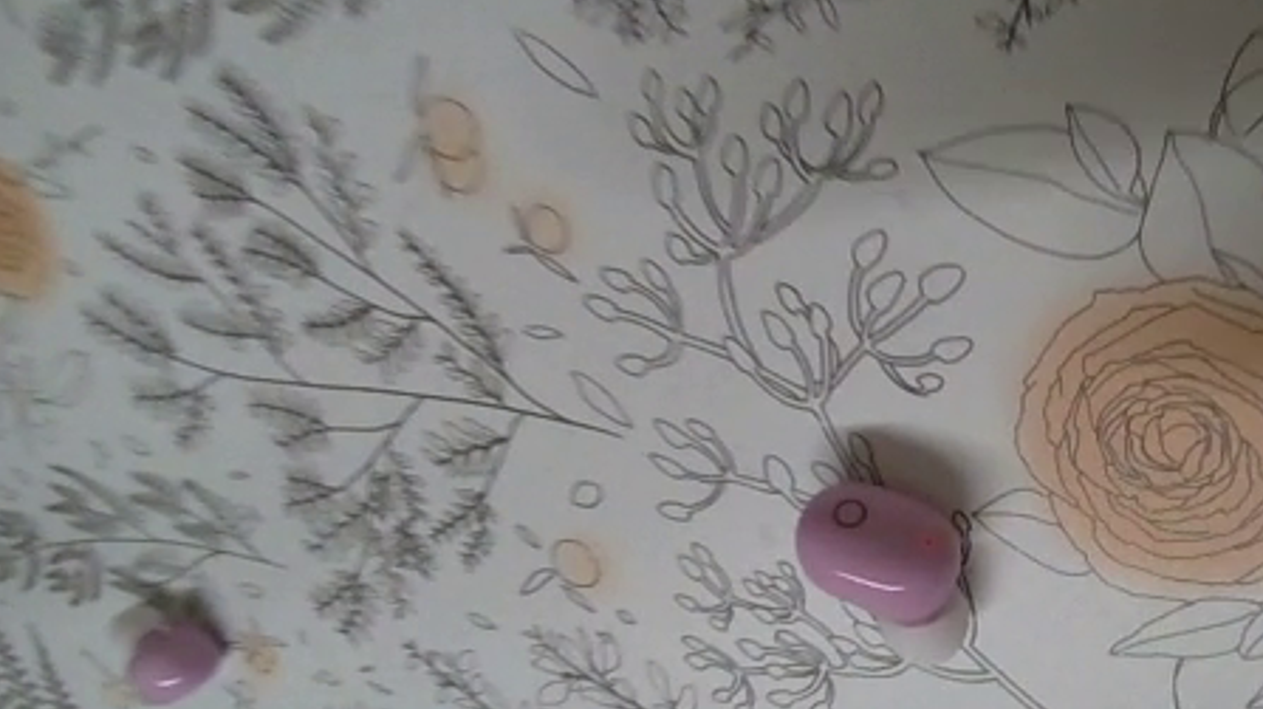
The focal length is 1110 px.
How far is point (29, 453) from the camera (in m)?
0.241
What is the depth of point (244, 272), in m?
0.187
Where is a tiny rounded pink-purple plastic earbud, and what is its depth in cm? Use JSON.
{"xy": [877, 546], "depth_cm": 13.7}
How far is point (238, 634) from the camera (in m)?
0.231
